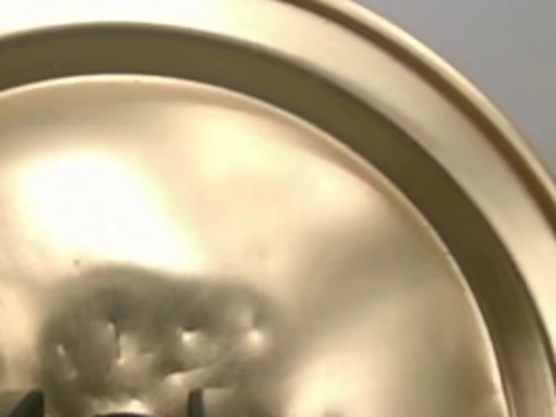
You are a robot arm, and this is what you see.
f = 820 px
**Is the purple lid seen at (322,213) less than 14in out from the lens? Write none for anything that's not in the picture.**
none

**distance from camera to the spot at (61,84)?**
5.6in

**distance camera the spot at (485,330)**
5.9in

